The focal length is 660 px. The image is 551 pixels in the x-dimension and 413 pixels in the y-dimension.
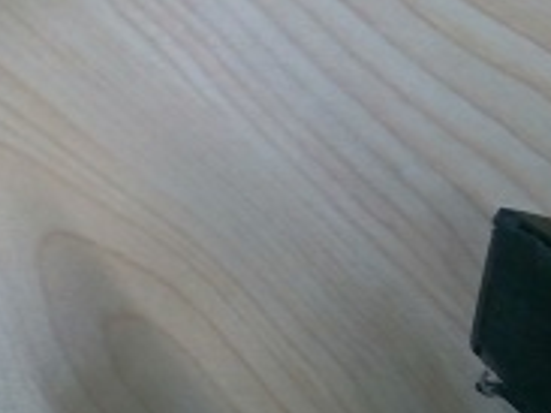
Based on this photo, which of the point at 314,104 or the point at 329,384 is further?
the point at 314,104

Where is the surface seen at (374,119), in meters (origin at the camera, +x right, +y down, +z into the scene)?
(0.019, -0.018, 0.138)

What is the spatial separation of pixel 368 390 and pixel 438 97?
60mm

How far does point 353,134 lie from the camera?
13.6 cm

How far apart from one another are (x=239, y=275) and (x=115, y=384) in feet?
0.099

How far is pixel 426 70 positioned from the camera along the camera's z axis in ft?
0.466

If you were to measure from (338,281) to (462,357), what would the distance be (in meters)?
0.024

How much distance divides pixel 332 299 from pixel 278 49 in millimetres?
56

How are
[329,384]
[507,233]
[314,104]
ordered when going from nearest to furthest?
[507,233], [329,384], [314,104]

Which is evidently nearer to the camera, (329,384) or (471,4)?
(329,384)

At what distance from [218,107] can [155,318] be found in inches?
1.83

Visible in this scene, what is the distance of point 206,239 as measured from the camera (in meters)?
0.127

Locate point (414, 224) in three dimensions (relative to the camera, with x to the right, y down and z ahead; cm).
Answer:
(2.5, 0.3, 12.9)

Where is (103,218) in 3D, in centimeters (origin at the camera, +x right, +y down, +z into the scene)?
(-3.4, 0.2, 12.8)

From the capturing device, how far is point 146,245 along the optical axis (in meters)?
0.126

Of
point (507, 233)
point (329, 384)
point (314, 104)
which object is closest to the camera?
point (507, 233)

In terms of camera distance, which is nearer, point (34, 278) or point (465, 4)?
point (34, 278)

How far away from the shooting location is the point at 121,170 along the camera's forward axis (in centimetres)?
13.2

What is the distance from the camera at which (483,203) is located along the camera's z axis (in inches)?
5.16

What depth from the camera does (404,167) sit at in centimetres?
13.4

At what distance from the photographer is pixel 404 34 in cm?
14.5

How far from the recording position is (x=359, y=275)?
12.5 centimetres

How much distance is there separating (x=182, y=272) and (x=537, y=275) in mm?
62
